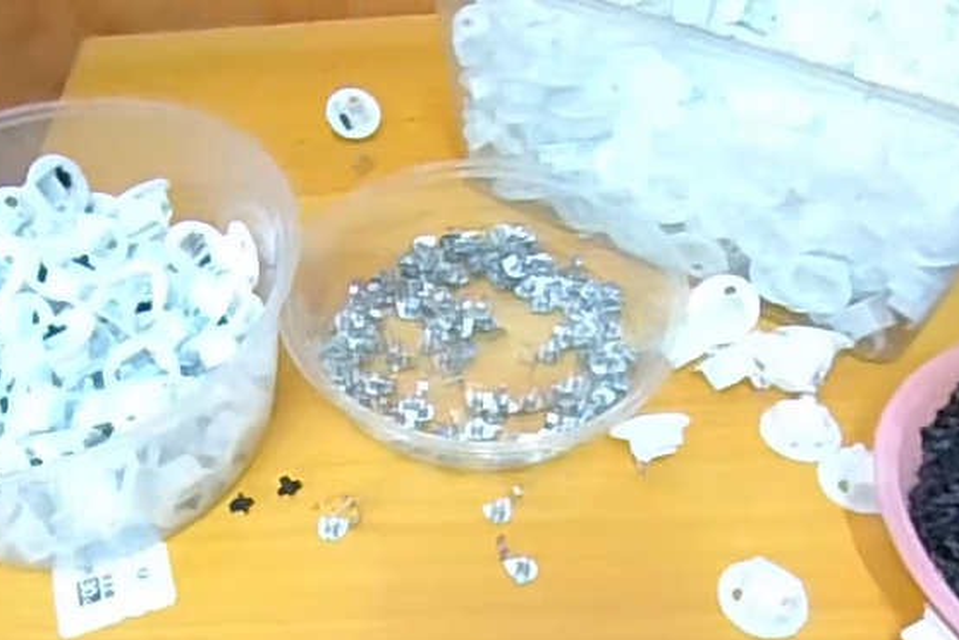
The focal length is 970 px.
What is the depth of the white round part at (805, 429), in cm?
43.9
